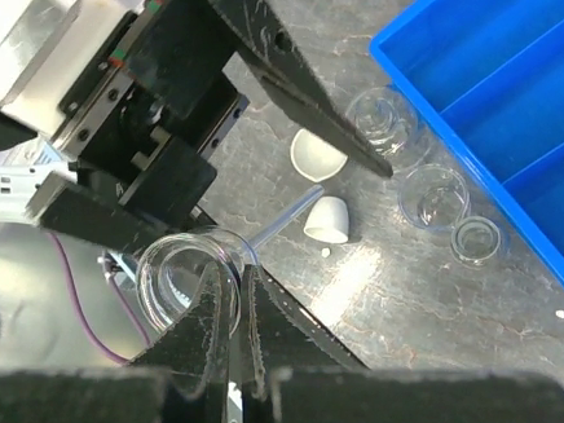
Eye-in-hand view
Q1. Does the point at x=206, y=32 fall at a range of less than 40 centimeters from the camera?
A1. Yes

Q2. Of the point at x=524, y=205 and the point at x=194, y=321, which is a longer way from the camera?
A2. point at x=524, y=205

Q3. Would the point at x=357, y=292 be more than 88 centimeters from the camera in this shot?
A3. No

